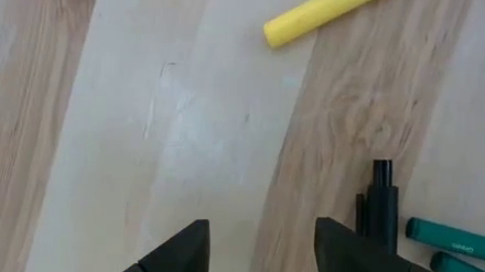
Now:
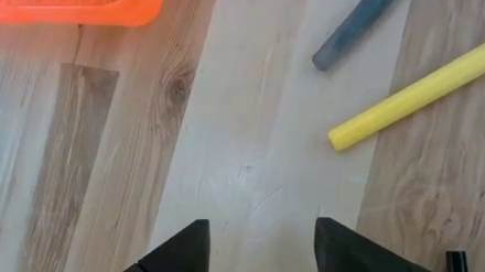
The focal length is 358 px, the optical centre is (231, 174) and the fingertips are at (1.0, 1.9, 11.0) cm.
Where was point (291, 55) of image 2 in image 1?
out of view
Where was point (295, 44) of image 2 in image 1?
out of view
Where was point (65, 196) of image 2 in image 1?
out of view
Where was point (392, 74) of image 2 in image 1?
out of view
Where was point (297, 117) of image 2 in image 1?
[230, 6]
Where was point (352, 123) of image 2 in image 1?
[291, 16]
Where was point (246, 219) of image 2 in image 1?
[169, 124]
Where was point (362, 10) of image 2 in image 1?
out of view
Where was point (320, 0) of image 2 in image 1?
out of view
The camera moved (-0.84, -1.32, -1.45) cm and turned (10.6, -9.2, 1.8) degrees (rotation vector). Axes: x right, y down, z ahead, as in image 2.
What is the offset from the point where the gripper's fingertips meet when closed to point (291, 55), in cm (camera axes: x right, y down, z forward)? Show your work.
In image 1: out of view, so can't triangulate
Estimated depth ≈ 16.2 cm
Right of the camera = (x - centre x) * depth / focal length = (291 - 231) * 16.2 / 358 = 2.7 cm
Down from the camera = (y - centre y) * depth / focal length = (55 - 174) * 16.2 / 358 = -5.4 cm
Offset = (right, down, depth) - fingertips = (2.7, -5.4, 16.2) - (1.0, 1.9, 11.0) = (1.7, -7.3, 5.2) cm
Would the fingertips close on that exact spot? no
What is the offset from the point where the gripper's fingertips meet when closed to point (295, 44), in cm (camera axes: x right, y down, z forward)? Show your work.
In image 1: out of view, so can't triangulate
Estimated depth ≈ 16.2 cm
Right of the camera = (x - centre x) * depth / focal length = (295 - 231) * 16.2 / 358 = 2.9 cm
Down from the camera = (y - centre y) * depth / focal length = (44 - 174) * 16.2 / 358 = -5.9 cm
Offset = (right, down, depth) - fingertips = (2.9, -5.9, 16.2) - (1.0, 1.9, 11.0) = (1.9, -7.8, 5.2) cm
Would the fingertips close on that exact spot? no
